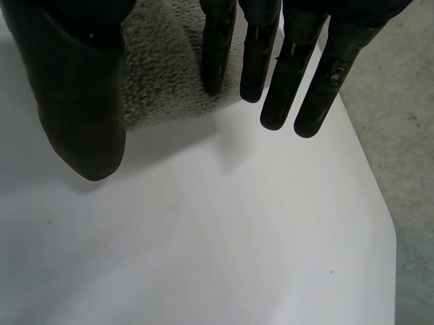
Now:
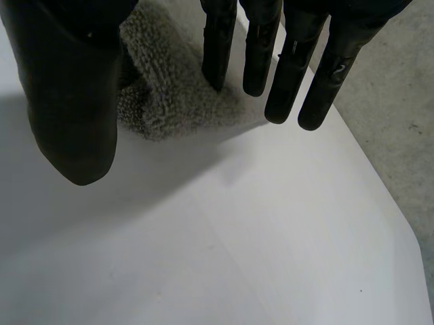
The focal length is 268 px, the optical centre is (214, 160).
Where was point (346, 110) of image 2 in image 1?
[348, 92]
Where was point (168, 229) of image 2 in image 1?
[128, 181]
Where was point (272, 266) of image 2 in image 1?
[242, 236]
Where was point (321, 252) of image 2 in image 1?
[296, 229]
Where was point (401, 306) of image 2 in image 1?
[368, 290]
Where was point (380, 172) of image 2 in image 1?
[371, 161]
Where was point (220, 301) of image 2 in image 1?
[177, 264]
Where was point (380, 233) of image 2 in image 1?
[360, 220]
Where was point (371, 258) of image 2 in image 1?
[347, 242]
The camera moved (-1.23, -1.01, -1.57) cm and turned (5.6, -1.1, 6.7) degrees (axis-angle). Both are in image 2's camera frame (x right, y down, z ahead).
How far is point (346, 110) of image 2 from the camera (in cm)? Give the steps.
In image 1: (348, 92)
Lens distortion: small
Corrected for the turn = (348, 92) rotated by (-5.6, 1.1, -6.7) degrees = (344, 104)
Shift in y = 104 − 110 = -6 px, too small to triangulate
Estimated depth ≈ 60.2 cm
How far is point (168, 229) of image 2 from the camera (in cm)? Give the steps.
In image 1: (128, 181)
Lens distortion: small
Corrected for the turn = (128, 181) rotated by (-5.6, 1.1, -6.7) degrees = (137, 217)
Shift in x = 137 − 168 = -31 px
Pixels from centre = 137 − 214 = -77 px
Depth = (focal length × move right − pixels from centre × move ahead) / shift = (268 × (-1.23) − (-77) × (-1.57)) / (-31) = (-329.64 − 120.89) / (-31) = -450.53 / (-31) = 14.5 cm
